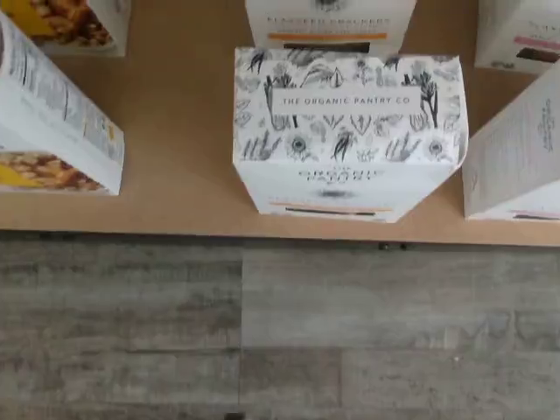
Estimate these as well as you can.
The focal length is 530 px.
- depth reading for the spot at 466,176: 44.5 centimeters
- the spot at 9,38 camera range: 28.2 centimeters
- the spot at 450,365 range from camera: 50.3 centimeters
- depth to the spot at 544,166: 30.3 centimeters
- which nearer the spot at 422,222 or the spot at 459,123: The spot at 459,123
